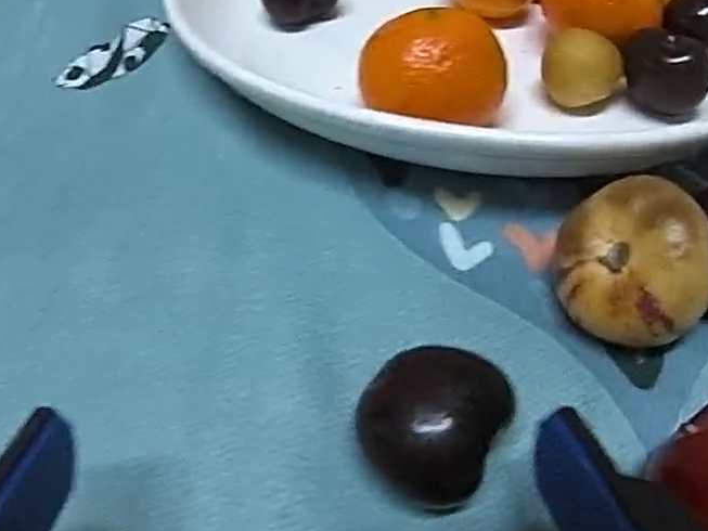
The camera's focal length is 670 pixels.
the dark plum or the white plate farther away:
the white plate
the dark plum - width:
2.8 cm
